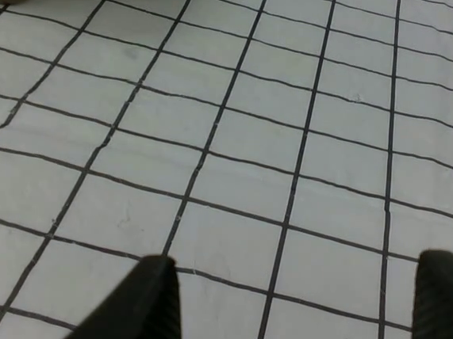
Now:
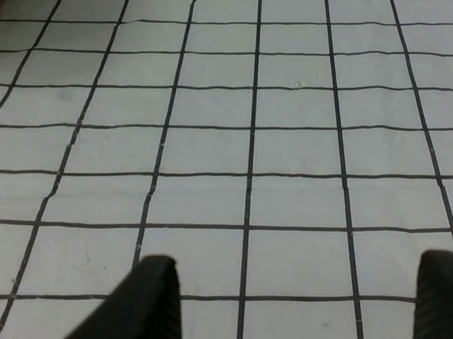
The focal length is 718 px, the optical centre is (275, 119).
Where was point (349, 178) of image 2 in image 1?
[392, 202]
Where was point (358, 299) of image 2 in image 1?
[383, 323]
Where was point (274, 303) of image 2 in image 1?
[300, 307]
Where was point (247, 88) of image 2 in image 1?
[307, 89]
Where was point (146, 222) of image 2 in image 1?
[189, 196]
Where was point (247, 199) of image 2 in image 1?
[290, 198]
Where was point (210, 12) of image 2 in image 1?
[283, 6]
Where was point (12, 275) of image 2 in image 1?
[53, 214]
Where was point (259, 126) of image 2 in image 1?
[312, 129]
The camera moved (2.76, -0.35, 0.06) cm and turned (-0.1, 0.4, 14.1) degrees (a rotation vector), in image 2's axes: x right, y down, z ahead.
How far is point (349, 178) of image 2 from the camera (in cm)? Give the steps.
In image 1: (392, 202)
Lens distortion: small
Corrected for the turn = (392, 202) rotated by (0.1, -0.4, -14.1) degrees = (403, 170)
Disparity in x = 403 - 349 = 54 px
Pixels from centre = 403 - 275 = 128 px
Depth = (focal length × move right - pixels from centre × move ahead) / disparity = (718 × 2.76 - 128 × 0.06) / 54 = (1981.68 - 7.68) / 54 = 1974 / 54 = 36.6 cm
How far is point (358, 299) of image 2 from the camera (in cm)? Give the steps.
In image 1: (383, 323)
Lens distortion: small
Corrected for the turn = (383, 323) rotated by (0.1, -0.4, -14.1) degrees = (424, 290)
Disparity in x = 424 - 358 = 66 px
Pixels from centre = 424 - 275 = 149 px
Depth = (focal length × move right - pixels from centre × move ahead) / disparity = (718 × 2.76 - 149 × 0.06) / 66 = (1981.68 - 8.94) / 66 = 1972.74 / 66 = 29.9 cm
